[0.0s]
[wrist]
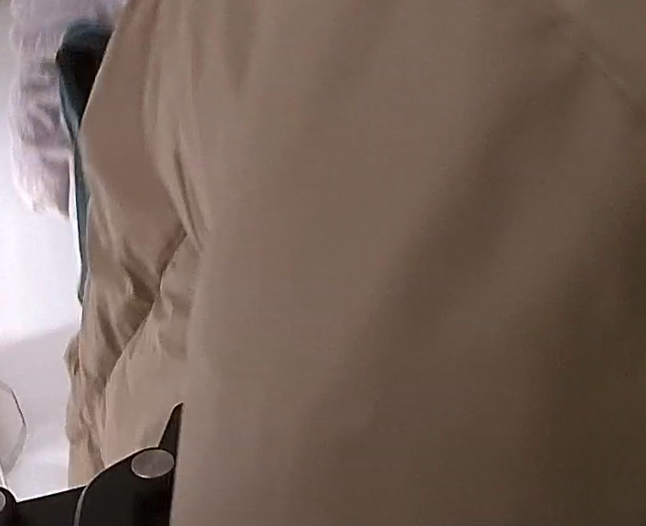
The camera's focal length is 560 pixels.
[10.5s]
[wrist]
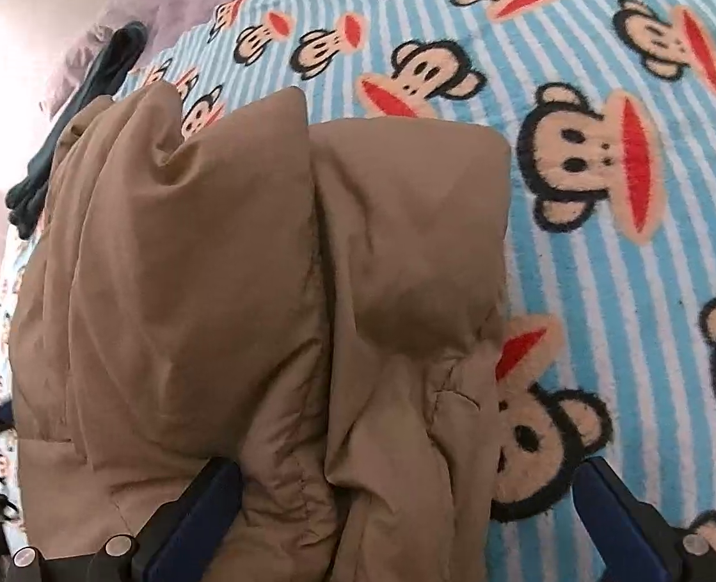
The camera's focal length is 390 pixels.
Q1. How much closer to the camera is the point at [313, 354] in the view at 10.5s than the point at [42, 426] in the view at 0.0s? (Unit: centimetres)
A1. 132

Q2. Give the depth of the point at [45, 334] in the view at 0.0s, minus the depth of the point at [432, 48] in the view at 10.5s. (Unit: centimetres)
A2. 134

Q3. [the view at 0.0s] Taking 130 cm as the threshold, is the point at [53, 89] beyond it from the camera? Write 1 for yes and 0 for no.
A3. 0

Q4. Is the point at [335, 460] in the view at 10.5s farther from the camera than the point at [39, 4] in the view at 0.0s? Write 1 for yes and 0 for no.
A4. 0

